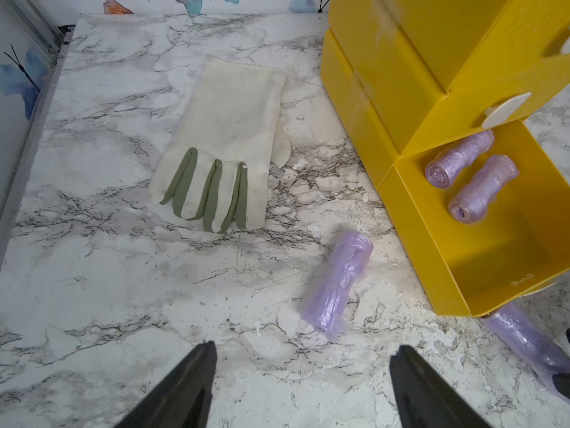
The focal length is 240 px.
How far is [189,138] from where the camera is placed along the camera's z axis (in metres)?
0.338

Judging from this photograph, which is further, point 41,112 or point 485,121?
point 41,112

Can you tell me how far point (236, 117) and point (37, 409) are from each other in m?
0.362

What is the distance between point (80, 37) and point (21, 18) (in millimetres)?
74

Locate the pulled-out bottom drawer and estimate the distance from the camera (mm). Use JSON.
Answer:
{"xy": [429, 240], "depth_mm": 234}

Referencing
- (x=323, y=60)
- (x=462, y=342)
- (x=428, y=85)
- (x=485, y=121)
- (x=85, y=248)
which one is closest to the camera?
(x=428, y=85)

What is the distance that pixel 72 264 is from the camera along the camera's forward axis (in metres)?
0.288

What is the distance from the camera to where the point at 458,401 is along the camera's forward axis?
5.8cm

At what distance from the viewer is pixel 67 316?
269mm

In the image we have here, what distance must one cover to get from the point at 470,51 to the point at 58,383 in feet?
1.424

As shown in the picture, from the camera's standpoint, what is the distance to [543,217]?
0.269 meters

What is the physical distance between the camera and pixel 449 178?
0.926 feet

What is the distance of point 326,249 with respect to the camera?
289mm

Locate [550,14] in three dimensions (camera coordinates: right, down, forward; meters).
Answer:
(0.160, -0.112, 0.135)

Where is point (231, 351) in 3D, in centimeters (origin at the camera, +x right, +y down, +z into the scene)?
(-5.4, 13.5, 25.3)

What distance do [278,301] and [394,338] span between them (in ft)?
0.435

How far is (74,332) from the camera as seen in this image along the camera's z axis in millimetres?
263
